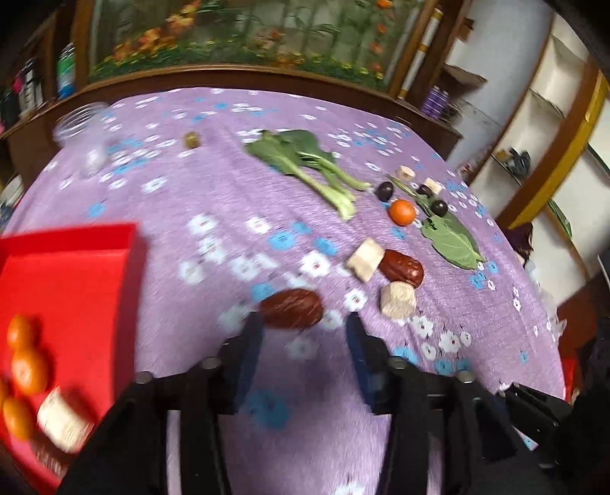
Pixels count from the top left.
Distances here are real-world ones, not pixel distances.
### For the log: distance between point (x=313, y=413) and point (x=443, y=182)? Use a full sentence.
Going straight from point (x=313, y=413) to point (x=443, y=182) covers 48.2 cm.

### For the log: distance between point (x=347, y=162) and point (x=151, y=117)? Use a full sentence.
Going straight from point (x=347, y=162) to point (x=151, y=117) covers 37.0 cm.

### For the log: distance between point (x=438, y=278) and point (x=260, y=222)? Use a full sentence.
Going straight from point (x=438, y=278) to point (x=260, y=222) covers 20.2 cm.

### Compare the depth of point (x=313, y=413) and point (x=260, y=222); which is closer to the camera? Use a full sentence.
Of point (x=313, y=413) and point (x=260, y=222), the shallower in depth is point (x=313, y=413).

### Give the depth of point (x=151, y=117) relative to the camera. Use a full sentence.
Point (x=151, y=117) is at a depth of 30.8 cm.

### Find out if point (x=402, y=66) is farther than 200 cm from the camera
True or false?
false

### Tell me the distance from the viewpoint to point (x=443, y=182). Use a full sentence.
The depth at point (x=443, y=182) is 41.5 cm.

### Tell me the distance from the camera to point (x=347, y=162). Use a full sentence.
In this image, the depth of point (x=347, y=162) is roughly 33.8 cm.

